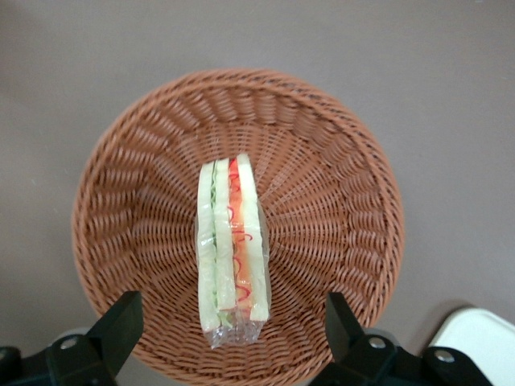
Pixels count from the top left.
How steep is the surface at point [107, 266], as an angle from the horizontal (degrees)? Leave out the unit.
58
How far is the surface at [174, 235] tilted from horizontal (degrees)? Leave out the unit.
1
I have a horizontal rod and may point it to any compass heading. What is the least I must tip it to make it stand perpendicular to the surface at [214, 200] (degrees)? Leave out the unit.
49
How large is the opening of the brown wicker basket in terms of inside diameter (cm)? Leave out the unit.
27.0
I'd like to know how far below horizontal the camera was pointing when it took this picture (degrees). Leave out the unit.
85
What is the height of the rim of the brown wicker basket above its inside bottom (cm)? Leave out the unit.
4.6
